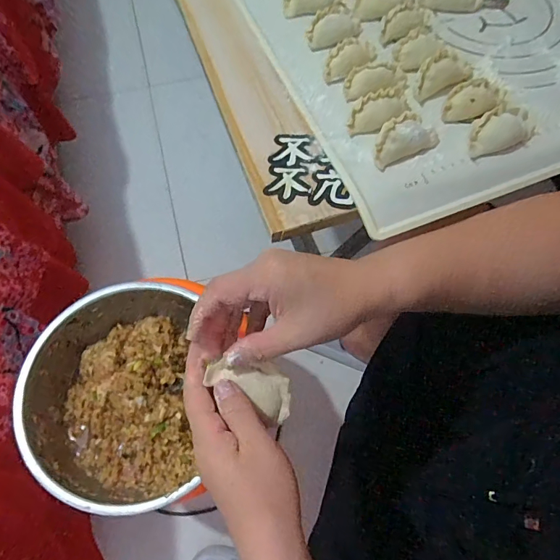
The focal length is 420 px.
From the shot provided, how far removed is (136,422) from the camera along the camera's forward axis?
44.0 cm

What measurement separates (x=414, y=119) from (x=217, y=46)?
0.20 meters

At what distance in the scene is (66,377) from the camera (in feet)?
1.50

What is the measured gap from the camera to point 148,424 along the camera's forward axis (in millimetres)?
442

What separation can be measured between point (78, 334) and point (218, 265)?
0.44 meters

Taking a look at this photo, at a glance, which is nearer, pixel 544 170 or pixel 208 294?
pixel 208 294

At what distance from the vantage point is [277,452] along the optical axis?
0.26 metres

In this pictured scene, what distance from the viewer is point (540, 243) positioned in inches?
13.45

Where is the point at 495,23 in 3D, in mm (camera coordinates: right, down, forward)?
(213, -254, 437)

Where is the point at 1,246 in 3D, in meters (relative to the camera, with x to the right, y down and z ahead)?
(-0.390, -0.046, 0.572)

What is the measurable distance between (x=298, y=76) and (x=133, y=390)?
36.1cm

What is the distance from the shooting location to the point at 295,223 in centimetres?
33.1

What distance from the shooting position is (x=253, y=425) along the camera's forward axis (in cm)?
26.9

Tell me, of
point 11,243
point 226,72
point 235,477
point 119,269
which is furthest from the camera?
point 119,269

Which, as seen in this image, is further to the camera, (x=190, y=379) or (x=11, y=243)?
(x=11, y=243)

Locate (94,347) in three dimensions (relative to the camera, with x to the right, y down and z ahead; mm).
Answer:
(-215, 78, 473)

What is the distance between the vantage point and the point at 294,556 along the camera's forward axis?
9.28 inches

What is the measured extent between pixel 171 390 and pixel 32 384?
0.14m

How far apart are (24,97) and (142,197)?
303 mm

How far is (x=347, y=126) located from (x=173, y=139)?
2.512 feet

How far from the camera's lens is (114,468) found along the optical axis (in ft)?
1.40

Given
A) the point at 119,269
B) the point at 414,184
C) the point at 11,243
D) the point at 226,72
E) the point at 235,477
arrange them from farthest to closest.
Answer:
1. the point at 119,269
2. the point at 11,243
3. the point at 226,72
4. the point at 414,184
5. the point at 235,477

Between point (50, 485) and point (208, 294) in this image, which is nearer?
point (208, 294)
